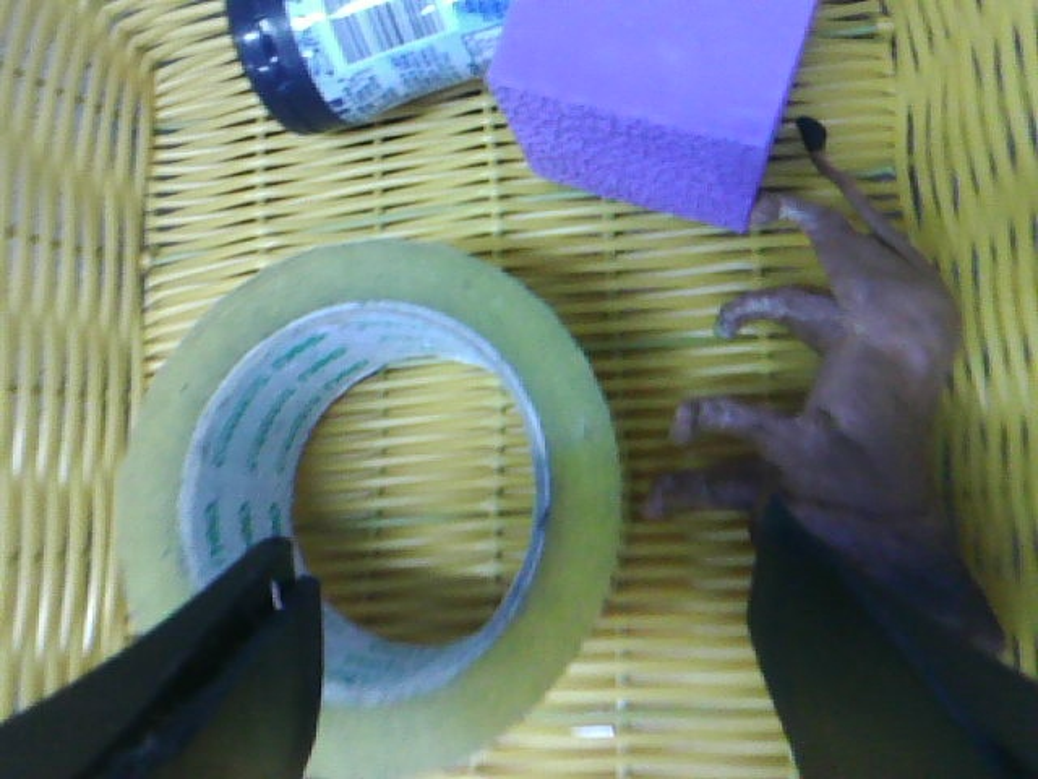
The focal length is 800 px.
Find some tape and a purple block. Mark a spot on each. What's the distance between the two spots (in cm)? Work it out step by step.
Tape: pixel (232, 409), depth ≈ 18.5 cm
Purple block: pixel (646, 104), depth ≈ 16.4 cm
Offset across the image ≈ 11.2 cm
Depth offset = 18.5 - 16.4 = 2.1 cm
Total distance = √(offset across the image² + depth offset²) = √(11.2² + 2.1²) = 11.4 cm
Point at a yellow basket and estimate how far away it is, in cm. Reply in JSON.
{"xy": [153, 187], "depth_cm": 25.0}
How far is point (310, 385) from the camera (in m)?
0.21
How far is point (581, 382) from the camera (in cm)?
16.7
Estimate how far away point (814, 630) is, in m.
0.09
